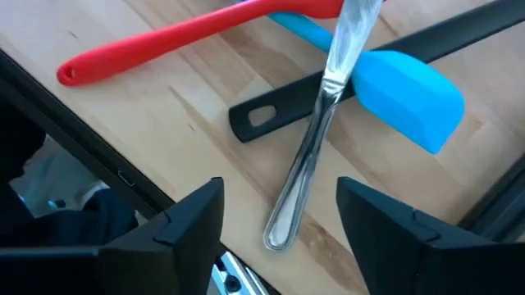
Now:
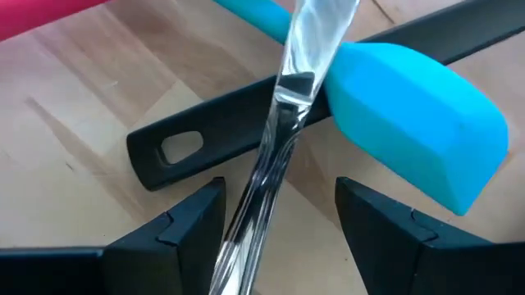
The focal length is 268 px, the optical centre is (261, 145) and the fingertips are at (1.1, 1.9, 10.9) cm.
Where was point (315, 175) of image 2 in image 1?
[343, 133]
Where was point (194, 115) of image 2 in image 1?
[270, 95]
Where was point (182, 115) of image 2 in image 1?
[263, 95]
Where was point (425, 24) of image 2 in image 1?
[414, 37]
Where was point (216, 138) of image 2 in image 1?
[284, 109]
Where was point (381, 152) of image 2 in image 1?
[385, 115]
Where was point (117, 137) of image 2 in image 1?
[220, 110]
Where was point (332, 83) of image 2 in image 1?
[356, 75]
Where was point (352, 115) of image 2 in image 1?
[368, 94]
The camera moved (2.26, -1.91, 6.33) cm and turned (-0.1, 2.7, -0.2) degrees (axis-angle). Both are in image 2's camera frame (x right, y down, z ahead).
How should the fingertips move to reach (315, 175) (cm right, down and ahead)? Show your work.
Same point in image 1: (343, 133)
Lens distortion: small
Without the rotation = (343, 133) rotated by (0.1, -2.7, 0.2) degrees = (329, 133)
Parallax in y = 133 - 175 = -42 px
Pixels from centre = 133 - 145 = -12 px
Depth = (focal length * move down - pixels from centre * move ahead) / parallax = (268 * (-1.91) - (-12) * 6.33) / (-42) = (-511.88 - (-75.96)) / (-42) = -435.92 / (-42) = 10.4 cm
Right of the camera = (x - centre x) * depth / focal length = (315 - 261) * 10.4 / 268 = 2.1 cm
Down from the camera = (y - centre y) * depth / focal length = (175 - 145) * 10.4 / 268 = 1.2 cm
Offset = (right, down, depth) - fingertips = (2.1, 1.2, 10.4) - (1.1, 1.9, 10.9) = (1.0, -0.7, -0.5) cm
Between the fingers? yes
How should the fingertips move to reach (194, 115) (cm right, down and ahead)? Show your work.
Same point in image 1: (270, 95)
Lens distortion: small
Without the rotation = (270, 95) rotated by (0.1, -2.7, 0.2) degrees = (258, 95)
Parallax in x = 258 - 194 = 64 px
Pixels from centre = 258 - 261 = -3 px
Depth = (focal length * move right - pixels from centre * move ahead) / parallax = (268 * 2.26 - (-3) * 6.33) / 64 = (605.68 - (-18.99)) / 64 = 624.67 / 64 = 9.8 cm
Right of the camera = (x - centre x) * depth / focal length = (194 - 261) * 9.8 / 268 = -2.5 cm
Down from the camera = (y - centre y) * depth / focal length = (115 - 145) * 9.8 / 268 = -1.1 cm
Offset = (right, down, depth) - fingertips = (-2.5, -1.1, 9.8) - (1.1, 1.9, 10.9) = (-3.6, -3.0, -1.1) cm
Between the fingers? no
